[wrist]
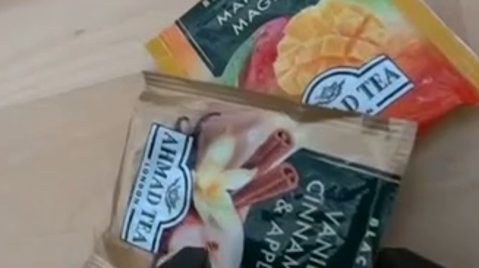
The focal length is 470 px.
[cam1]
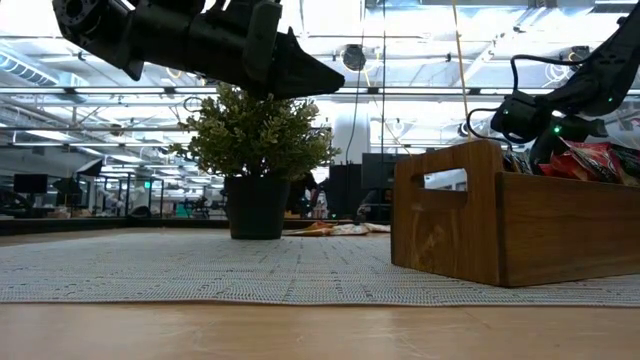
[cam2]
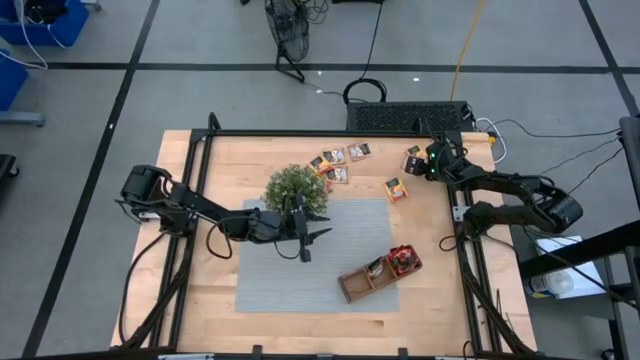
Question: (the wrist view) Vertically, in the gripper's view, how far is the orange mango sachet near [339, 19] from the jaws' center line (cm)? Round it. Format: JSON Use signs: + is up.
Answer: {"up_cm": 5}

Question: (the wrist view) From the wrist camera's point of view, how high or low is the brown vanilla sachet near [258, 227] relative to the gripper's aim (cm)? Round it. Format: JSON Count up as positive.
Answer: {"up_cm": 1}

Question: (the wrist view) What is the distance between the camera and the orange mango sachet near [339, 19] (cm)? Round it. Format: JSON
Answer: {"answer_cm": 11}

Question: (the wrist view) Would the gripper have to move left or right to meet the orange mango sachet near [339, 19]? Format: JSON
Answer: {"answer": "right"}

